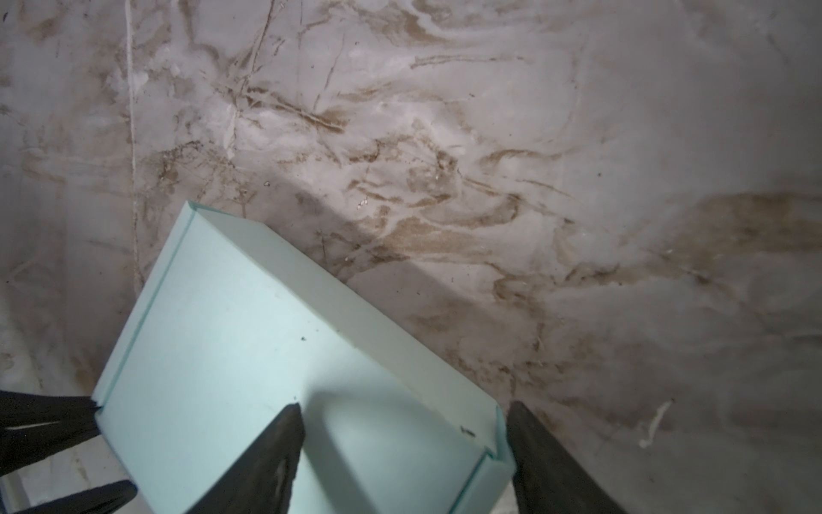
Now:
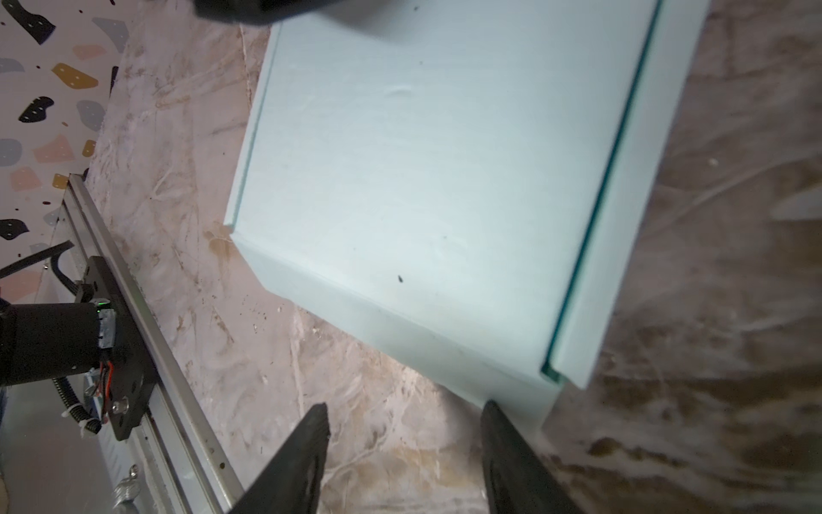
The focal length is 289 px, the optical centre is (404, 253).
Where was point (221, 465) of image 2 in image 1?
out of view
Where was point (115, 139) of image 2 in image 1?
out of view
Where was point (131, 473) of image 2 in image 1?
out of view
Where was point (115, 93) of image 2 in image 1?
out of view
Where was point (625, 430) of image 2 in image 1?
out of view
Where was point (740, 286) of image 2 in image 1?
out of view
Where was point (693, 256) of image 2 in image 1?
out of view
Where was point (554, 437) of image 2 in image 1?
out of view
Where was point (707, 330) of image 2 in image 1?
out of view
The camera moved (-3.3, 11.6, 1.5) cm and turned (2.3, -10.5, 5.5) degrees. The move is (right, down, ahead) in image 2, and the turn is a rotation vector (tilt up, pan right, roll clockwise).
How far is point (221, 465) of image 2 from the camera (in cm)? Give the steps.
In image 1: out of view, so can't triangulate
Estimated depth ≈ 19.3 cm
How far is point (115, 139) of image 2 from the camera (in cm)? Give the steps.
In image 1: out of view, so can't triangulate
Estimated depth ≈ 36.0 cm
